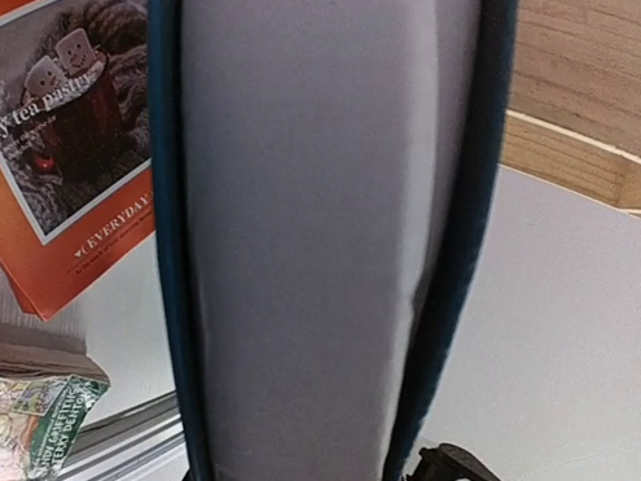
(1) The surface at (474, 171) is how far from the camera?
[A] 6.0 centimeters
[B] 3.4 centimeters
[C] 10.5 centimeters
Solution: A
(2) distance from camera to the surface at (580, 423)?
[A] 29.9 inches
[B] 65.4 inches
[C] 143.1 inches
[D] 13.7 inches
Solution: A
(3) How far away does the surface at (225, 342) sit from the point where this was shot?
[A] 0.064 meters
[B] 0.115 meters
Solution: A
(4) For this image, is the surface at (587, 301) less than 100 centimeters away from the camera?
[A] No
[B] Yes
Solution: B
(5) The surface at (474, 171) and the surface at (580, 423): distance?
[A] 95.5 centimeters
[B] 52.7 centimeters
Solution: A
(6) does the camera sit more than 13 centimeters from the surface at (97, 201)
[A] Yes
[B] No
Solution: A
